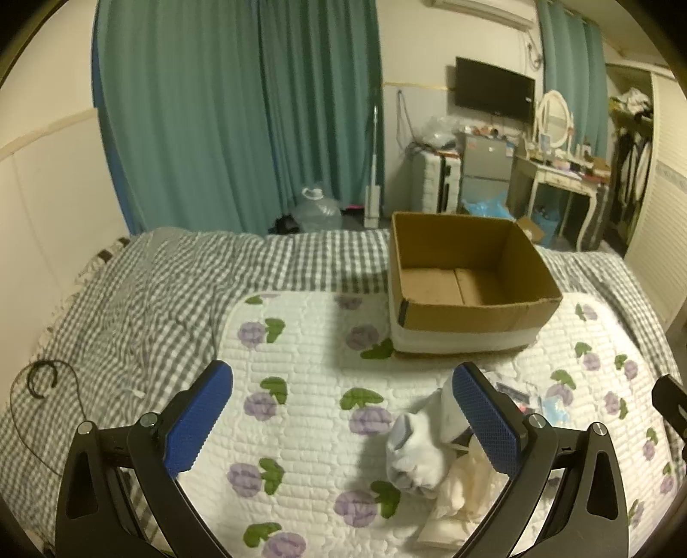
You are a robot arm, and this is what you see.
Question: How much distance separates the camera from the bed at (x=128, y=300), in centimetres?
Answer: 46.2 centimetres

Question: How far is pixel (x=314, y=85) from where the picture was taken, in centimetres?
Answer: 160.9 centimetres

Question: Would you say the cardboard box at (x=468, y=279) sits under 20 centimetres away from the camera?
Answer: No

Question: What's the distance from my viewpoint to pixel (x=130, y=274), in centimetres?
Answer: 52.8 centimetres

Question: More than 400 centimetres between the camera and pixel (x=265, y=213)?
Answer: No

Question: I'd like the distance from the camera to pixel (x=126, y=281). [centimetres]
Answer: 51.3 centimetres

